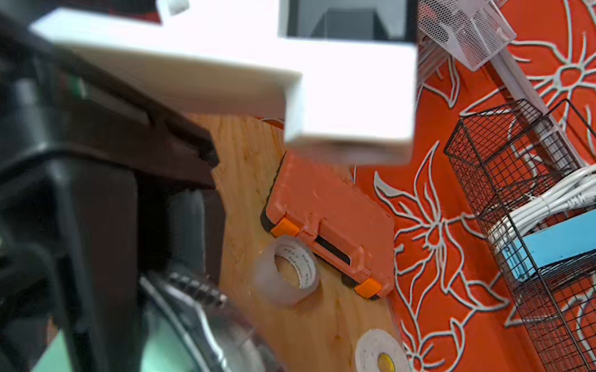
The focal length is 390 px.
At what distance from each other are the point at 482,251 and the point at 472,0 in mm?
377

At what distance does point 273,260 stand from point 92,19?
49.5 cm

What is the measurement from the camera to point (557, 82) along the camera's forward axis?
0.607 meters

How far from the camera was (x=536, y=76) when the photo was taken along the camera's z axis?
2.097 feet

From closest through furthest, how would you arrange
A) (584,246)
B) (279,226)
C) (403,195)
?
(584,246), (279,226), (403,195)

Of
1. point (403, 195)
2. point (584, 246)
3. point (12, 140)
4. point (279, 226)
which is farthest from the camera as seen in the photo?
point (403, 195)

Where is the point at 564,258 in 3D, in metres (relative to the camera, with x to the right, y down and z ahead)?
(0.320, 0.081, 0.428)

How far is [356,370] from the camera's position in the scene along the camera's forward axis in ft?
1.955

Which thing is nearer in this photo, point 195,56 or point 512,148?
point 195,56

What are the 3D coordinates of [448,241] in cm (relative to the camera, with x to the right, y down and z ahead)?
(29.0, 10.0, 70.8)

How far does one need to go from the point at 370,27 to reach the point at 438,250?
70.7 cm

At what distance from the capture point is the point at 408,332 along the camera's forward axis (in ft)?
2.397

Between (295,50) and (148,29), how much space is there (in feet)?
0.101

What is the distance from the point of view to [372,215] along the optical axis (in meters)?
0.770

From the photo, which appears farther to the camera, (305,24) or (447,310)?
(447,310)

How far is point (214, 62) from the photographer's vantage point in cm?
8.6

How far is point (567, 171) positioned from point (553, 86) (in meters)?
0.160

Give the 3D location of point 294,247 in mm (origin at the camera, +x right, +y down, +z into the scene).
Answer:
(-2, 92, 612)

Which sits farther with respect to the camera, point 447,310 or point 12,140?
point 447,310

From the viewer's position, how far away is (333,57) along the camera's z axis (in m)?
0.082

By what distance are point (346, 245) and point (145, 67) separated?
0.612m

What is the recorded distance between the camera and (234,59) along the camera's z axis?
8.5 centimetres

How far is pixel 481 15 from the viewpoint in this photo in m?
0.576
